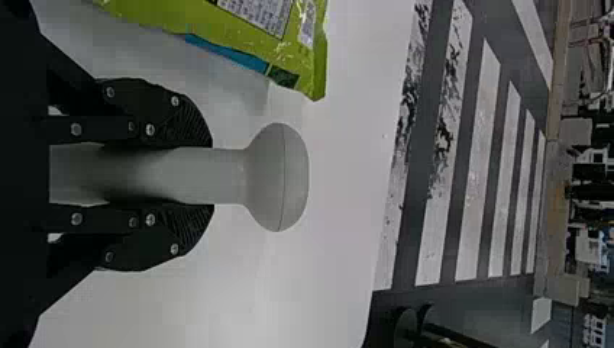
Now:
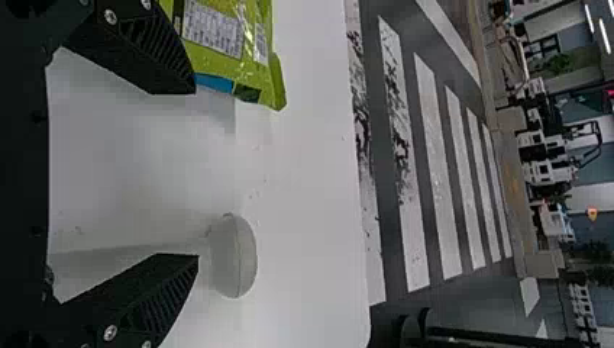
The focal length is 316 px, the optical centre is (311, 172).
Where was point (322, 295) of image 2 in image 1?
[321, 298]
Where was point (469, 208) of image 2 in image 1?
[501, 215]
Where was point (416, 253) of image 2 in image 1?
[432, 249]
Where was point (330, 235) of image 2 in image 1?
[344, 238]
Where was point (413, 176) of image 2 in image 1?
[449, 171]
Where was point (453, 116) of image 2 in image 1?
[510, 117]
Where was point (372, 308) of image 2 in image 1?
[375, 293]
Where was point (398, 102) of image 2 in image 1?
[454, 91]
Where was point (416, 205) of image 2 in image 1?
[445, 202]
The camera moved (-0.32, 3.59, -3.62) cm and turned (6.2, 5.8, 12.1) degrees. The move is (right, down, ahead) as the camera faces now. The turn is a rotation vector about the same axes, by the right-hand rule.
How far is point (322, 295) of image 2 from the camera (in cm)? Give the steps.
In image 1: (321, 298)
Lens distortion: small
Without the rotation = (321, 298) rotated by (-6.2, -5.8, -12.1) degrees = (320, 337)
Parallax in y = 337 - 295 = 42 px
Pixels from centre = 337 - 172 = 165 px
Depth = (focal length · move down - pixels from centre · move ahead) / parallax = (316 · 3.59 - 165 · (-3.62)) / 42 = (1134.44 - (-597.3)) / 42 = 1731.74 / 42 = 41.2 cm
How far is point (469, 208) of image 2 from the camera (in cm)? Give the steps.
In image 1: (501, 215)
Lens distortion: small
Without the rotation = (501, 215) rotated by (-6.2, -5.8, -12.1) degrees = (470, 211)
Parallax in y = 211 - 208 = 3 px, too small to triangulate
Estimated depth ≈ 376.2 cm
